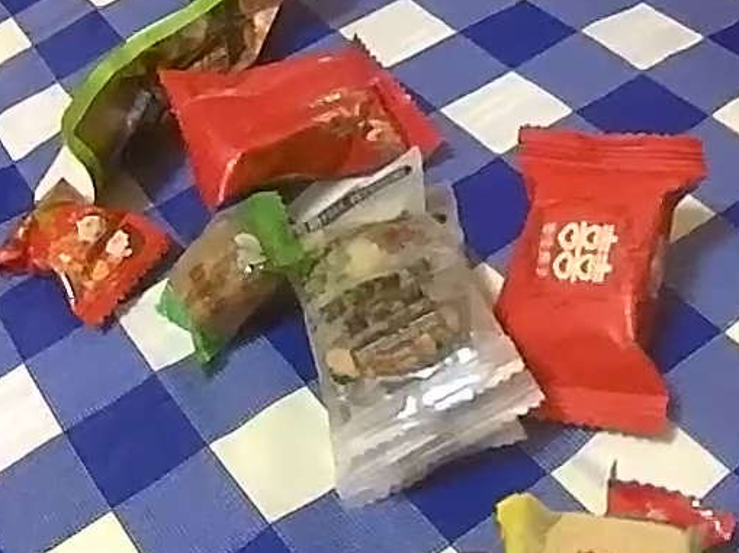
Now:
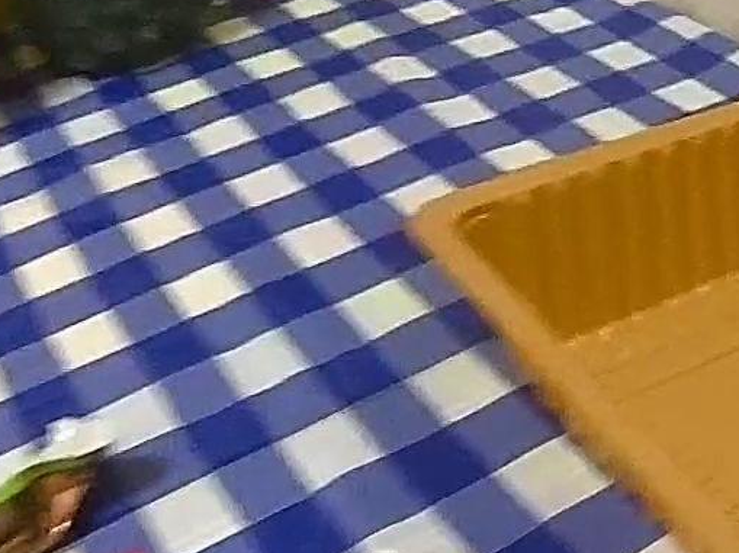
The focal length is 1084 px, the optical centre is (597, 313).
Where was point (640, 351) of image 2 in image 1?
out of view
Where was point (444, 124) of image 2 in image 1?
out of view
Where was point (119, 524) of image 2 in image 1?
[323, 42]
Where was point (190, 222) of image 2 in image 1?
out of view
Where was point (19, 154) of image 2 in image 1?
out of view
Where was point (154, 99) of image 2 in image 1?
out of view
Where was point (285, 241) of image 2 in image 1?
out of view
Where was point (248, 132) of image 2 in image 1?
out of view
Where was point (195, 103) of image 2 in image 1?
out of view
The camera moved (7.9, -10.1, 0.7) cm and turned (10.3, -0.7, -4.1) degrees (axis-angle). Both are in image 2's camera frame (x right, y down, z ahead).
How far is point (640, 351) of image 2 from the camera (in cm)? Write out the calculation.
In image 1: out of view, so can't triangulate
Depth ≈ 40.8 cm
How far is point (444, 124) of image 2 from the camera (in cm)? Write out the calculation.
In image 1: out of view, so can't triangulate
Depth ≈ 53.1 cm
